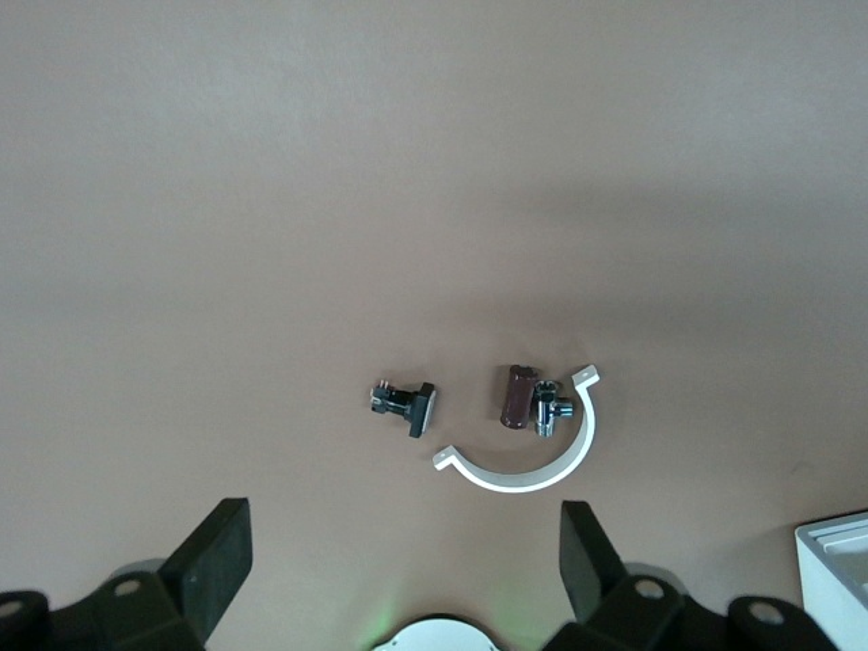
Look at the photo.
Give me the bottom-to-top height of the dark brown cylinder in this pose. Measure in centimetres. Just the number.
2.6
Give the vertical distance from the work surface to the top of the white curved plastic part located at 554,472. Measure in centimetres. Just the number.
1.8
